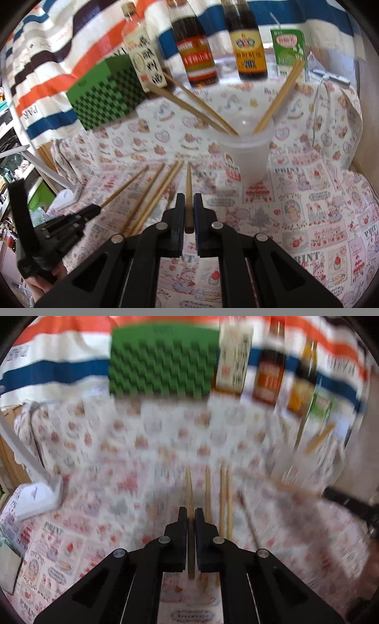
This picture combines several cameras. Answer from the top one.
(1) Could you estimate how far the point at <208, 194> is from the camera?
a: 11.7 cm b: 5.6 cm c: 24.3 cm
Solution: c: 24.3 cm
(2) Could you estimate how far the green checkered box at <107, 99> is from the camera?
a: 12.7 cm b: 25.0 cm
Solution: b: 25.0 cm
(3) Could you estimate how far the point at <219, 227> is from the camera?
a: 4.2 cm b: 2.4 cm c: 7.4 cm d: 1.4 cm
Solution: c: 7.4 cm
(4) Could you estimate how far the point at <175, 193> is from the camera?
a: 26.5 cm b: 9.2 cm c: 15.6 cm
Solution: a: 26.5 cm
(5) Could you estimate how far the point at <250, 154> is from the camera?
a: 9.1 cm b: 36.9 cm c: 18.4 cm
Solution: c: 18.4 cm
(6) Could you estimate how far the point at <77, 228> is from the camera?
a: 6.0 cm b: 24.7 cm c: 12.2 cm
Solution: c: 12.2 cm
